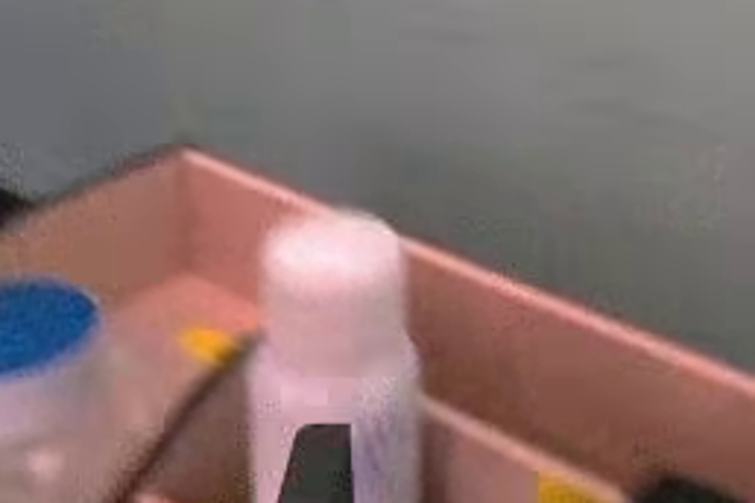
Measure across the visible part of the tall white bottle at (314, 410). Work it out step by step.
Actual size ≈ 4.1 cm
Endpoints: (253, 410), (417, 410)
Size in pixels = 417 - 253 = 164 px
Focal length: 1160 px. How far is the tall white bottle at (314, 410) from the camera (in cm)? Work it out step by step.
Depth = focal length × actual size / size in pixels = 1160 × 4.1 / 164 = 29.0 cm
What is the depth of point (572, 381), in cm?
36.3
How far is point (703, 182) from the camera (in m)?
0.431
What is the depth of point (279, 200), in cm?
41.9
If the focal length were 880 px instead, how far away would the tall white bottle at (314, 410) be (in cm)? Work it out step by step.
Depth = focal length × actual size / size in pixels = 880 × 4.1 / 164 = 22.0 cm
